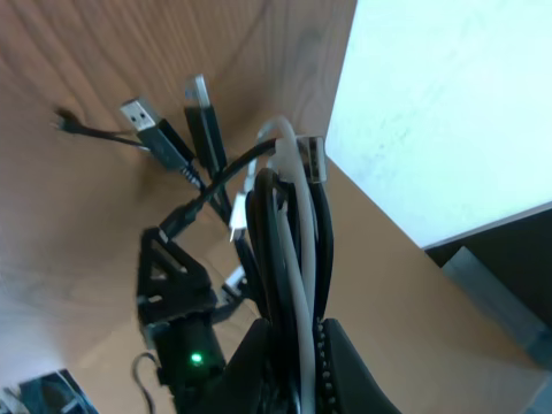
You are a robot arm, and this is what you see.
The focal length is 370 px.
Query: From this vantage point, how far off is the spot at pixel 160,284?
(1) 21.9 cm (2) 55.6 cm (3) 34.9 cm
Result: 3
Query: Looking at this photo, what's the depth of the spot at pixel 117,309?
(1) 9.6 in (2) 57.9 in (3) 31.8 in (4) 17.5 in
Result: 3
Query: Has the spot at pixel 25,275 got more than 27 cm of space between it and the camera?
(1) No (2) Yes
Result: 2
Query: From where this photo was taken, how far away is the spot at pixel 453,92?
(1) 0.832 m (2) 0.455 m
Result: 2
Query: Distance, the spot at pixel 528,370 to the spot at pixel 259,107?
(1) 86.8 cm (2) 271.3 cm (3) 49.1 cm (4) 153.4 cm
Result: 1
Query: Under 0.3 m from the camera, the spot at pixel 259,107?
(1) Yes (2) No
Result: 2
